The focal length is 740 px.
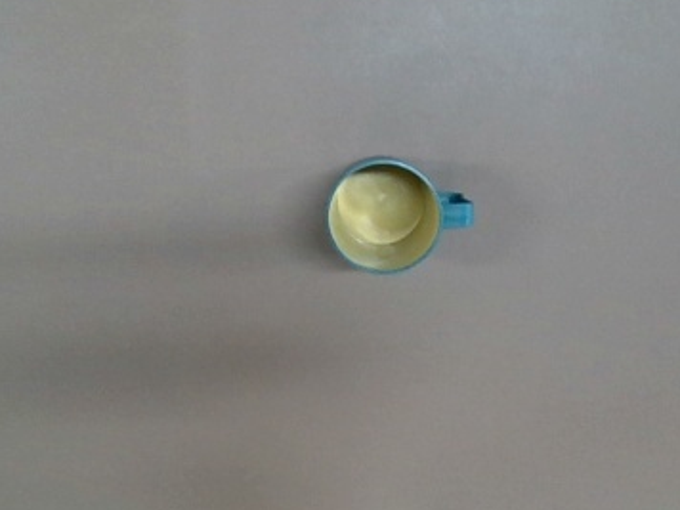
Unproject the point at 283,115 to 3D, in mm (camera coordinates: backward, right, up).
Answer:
(-603, -45, 112)

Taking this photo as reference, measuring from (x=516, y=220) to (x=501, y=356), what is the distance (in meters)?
0.119

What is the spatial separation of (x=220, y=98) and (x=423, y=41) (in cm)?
16.8

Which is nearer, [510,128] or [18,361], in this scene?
[510,128]

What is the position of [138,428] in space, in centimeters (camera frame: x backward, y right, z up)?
(-66.2, -18.1, -15.6)

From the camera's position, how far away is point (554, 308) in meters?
0.624

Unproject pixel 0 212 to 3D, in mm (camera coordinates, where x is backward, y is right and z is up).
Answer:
(-629, -285, 35)

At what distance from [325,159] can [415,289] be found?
132 millimetres

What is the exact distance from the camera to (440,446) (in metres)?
0.653

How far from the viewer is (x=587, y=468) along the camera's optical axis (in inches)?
25.65

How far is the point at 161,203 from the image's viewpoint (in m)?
0.621

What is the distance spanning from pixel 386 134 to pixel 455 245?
0.108 meters

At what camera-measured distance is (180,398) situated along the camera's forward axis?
2.148ft

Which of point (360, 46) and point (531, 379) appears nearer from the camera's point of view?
point (360, 46)

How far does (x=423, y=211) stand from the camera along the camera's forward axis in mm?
592

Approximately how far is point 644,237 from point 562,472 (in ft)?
0.726

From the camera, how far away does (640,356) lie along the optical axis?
629 mm

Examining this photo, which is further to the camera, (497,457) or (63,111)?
(497,457)

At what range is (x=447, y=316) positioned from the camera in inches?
24.81

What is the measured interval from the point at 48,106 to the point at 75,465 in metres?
0.319

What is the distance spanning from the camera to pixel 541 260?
24.31 inches
